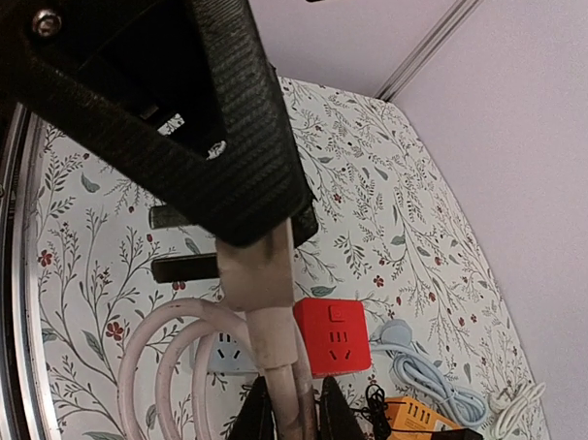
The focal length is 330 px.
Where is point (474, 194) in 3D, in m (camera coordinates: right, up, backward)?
(0.368, 0.052, -0.604)

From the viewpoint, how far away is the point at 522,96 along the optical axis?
49.2 cm

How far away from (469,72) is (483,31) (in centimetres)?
9.8

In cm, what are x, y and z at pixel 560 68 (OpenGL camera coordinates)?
(48.0, 27.2, -41.6)

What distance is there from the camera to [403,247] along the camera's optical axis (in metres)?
0.472

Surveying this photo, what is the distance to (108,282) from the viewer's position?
0.258 meters

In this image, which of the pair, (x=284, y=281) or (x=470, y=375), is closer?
(x=284, y=281)

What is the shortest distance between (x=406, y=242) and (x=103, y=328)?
415 mm

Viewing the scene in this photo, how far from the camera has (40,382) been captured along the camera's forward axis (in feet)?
0.610

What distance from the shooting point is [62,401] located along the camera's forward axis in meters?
0.188

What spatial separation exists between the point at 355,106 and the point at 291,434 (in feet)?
2.098

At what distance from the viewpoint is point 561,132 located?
1.439 ft

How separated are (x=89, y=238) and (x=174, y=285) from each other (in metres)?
0.092

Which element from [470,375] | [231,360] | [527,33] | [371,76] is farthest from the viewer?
[371,76]

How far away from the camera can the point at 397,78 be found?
2.357 ft

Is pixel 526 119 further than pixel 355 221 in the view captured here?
Yes

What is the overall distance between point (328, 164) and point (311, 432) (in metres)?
0.437

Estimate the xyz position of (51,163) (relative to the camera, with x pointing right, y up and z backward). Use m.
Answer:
(-0.254, 0.060, -0.280)

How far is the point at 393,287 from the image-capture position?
16.53 inches

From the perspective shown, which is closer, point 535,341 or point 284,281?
point 284,281

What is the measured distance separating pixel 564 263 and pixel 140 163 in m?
0.650

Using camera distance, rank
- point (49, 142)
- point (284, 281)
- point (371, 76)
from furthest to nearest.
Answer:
point (371, 76)
point (49, 142)
point (284, 281)

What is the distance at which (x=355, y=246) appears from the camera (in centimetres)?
42.4
